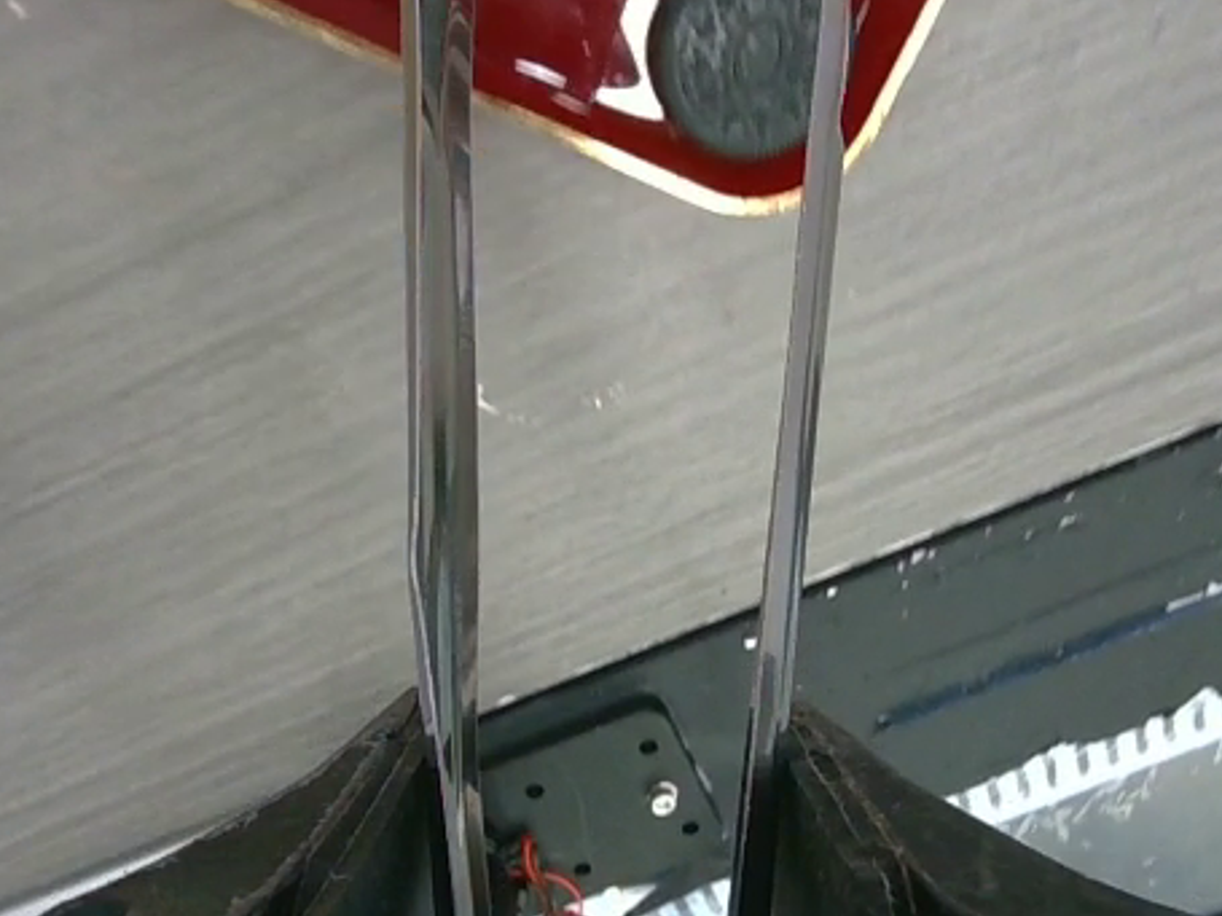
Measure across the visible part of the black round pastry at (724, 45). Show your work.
Actual span ≈ 3.7 cm
Edges: (648, 38), (811, 53)
Apparent span = sqrt((811 - 648)^2 + (53 - 38)^2) = 164 px
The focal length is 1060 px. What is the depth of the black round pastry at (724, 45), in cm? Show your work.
Distance = focal length * actual span / apparent span = 1060 * 3.7 / 164 = 23.9 cm
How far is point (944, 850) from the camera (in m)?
0.086
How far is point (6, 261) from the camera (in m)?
0.251
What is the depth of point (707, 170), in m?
0.245
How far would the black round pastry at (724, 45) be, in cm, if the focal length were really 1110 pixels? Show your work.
Distance = focal length * actual span / apparent span = 1110 * 3.7 / 164 = 25.0 cm
